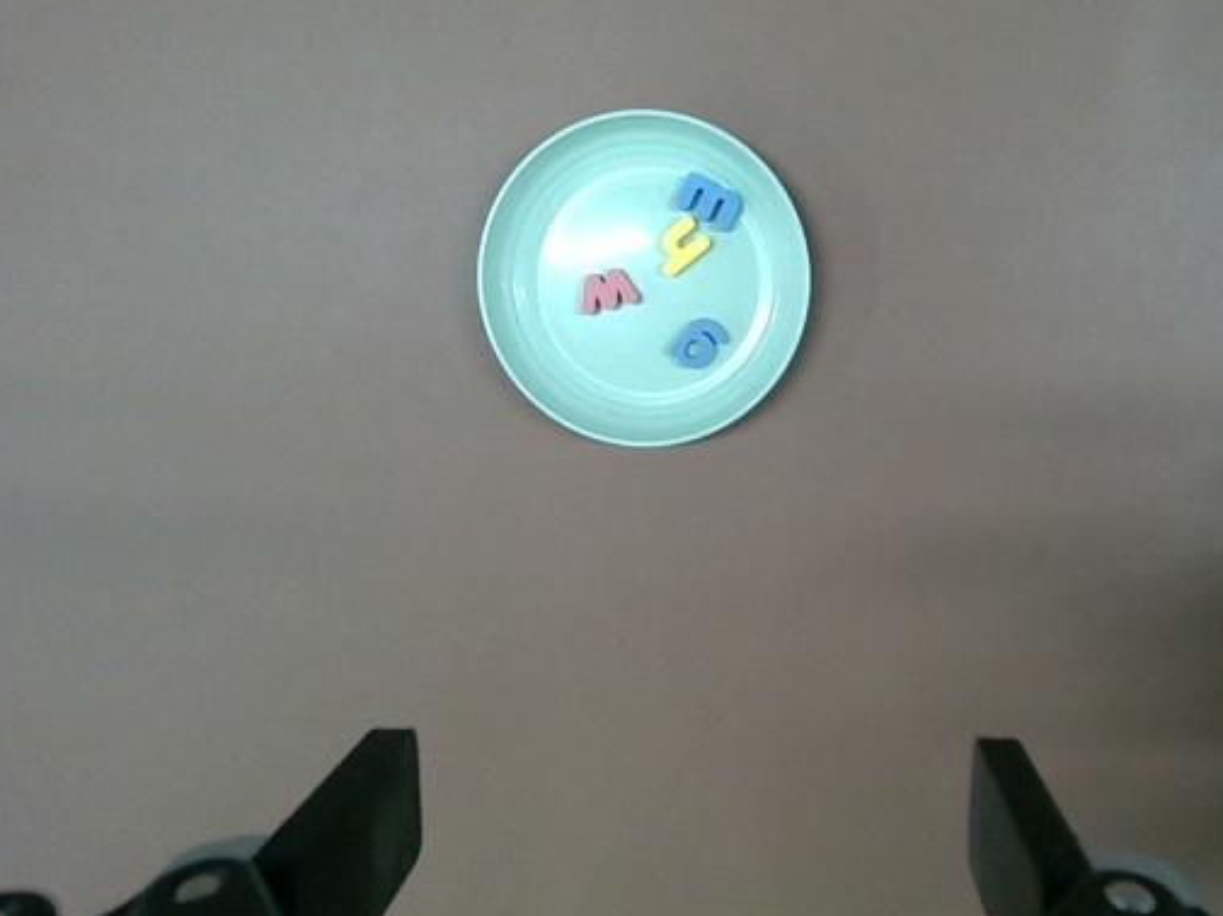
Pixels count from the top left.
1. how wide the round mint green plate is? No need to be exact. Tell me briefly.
Just about 199 mm.
